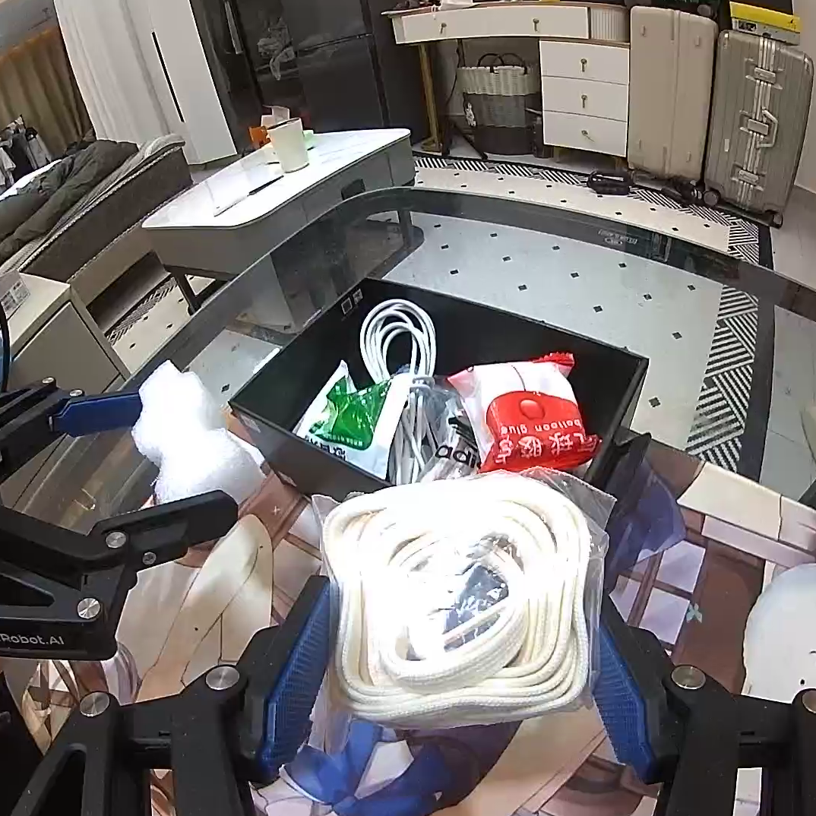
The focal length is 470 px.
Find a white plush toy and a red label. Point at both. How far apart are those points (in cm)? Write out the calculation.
White plush toy: at (181, 434), depth ≈ 15.9 cm
Red label: at (536, 430), depth ≈ 19.4 cm
Offset across the image ≈ 14.1 cm
Depth offset = 19.4 - 15.9 = 3.5 cm
Total distance = sqrt(offset across the image^2 + depth offset^2) = sqrt(14.1^2 + 3.5^2) = 14.5 cm
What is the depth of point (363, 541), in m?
0.119
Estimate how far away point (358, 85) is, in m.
1.544
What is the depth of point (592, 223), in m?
0.433
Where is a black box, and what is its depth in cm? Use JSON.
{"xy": [472, 334], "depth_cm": 25.6}
